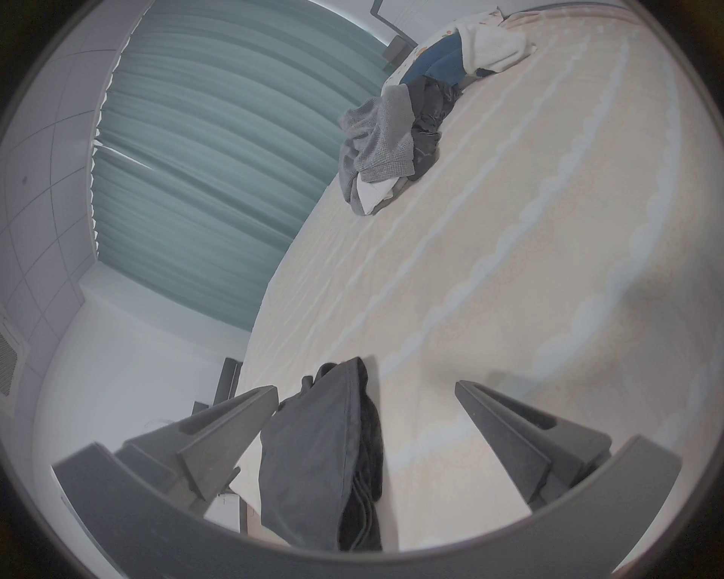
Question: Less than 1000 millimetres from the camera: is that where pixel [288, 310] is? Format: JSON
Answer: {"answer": true}

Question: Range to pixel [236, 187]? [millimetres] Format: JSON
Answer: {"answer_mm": 1290}

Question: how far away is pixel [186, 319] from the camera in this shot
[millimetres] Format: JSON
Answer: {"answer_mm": 1962}

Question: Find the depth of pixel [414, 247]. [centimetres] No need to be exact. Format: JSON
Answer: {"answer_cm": 21}

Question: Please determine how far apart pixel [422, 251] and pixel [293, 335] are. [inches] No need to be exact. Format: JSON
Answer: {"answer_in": 14}

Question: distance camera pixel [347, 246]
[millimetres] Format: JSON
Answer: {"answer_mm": 371}

